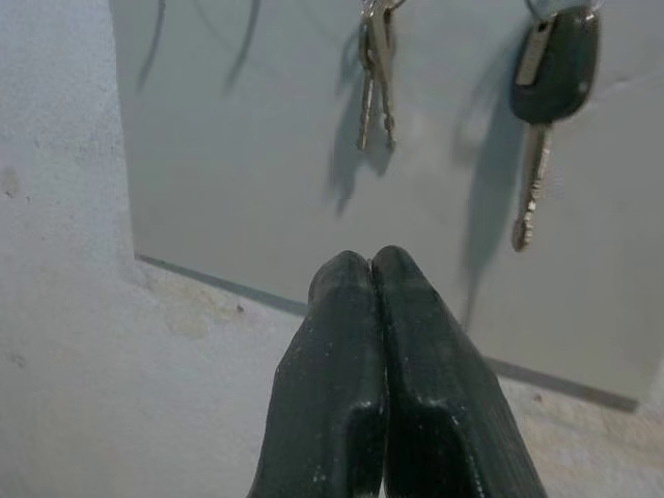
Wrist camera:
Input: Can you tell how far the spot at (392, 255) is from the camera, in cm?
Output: It's roughly 9.4 centimetres from the lens.
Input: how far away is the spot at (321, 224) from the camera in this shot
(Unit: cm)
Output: About 21.1 centimetres from the camera.
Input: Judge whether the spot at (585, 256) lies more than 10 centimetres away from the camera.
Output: Yes
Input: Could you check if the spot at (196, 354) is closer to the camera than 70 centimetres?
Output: Yes
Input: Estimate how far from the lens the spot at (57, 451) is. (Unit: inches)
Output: Close to 16.8 inches.
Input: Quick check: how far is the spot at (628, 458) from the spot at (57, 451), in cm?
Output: approx 49.1 centimetres
